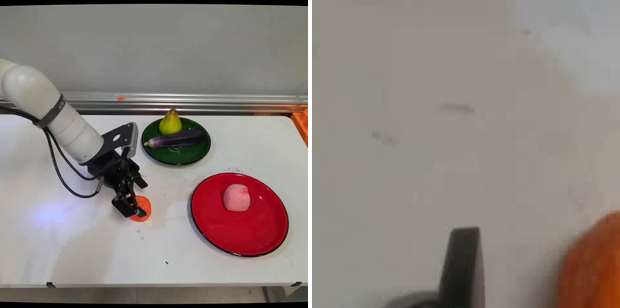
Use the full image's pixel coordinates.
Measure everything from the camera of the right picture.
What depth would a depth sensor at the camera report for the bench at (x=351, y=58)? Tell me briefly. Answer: About 25.9 centimetres.
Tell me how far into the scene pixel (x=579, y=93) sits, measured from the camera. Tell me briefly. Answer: 25.6 centimetres or so.
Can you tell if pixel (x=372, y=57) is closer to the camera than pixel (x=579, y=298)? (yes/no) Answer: No
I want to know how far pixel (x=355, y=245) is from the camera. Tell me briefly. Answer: Maybe 24.3 centimetres.
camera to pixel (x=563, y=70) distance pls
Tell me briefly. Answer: It's about 25.8 centimetres away.
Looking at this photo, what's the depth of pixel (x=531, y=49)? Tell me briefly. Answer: Its depth is about 26.0 centimetres.
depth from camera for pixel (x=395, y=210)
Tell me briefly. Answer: The depth is 24.6 centimetres.
